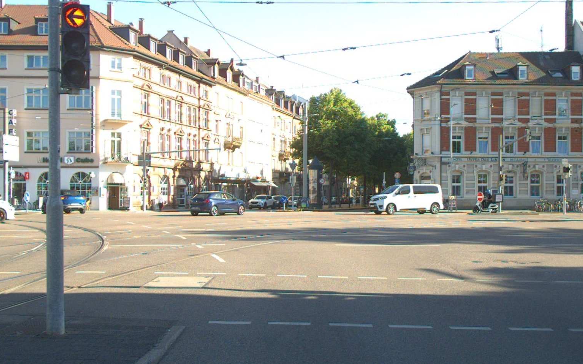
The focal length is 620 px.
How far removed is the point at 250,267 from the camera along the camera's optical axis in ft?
38.1

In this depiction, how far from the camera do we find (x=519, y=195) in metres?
57.3

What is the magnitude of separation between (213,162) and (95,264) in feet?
214

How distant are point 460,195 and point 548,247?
42.1 metres

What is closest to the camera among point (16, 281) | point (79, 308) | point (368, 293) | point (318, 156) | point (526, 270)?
point (79, 308)

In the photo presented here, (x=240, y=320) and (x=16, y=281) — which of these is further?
(x=16, y=281)

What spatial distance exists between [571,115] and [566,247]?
150 feet

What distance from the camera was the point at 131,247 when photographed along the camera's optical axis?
51.3 ft

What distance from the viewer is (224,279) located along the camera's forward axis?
393 inches

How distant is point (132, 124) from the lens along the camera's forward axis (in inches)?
2338

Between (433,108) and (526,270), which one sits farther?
(433,108)

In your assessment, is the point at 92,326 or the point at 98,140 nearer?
the point at 92,326

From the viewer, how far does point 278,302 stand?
8.20 m

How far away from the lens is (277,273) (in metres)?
11.0

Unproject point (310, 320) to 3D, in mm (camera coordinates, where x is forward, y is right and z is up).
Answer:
(7324, 232, -1575)

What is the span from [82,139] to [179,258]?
159 ft

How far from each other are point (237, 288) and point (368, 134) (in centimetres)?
6137

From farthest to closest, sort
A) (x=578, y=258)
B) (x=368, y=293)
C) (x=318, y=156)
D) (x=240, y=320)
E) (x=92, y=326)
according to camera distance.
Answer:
(x=318, y=156), (x=578, y=258), (x=368, y=293), (x=240, y=320), (x=92, y=326)

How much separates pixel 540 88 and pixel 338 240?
46592mm

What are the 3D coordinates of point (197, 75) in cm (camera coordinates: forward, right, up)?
(7174, -1085, 1163)

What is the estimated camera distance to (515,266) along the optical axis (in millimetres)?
12579

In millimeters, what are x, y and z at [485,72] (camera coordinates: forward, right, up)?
(59058, 18686, 10068)

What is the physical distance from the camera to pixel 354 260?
1312 centimetres
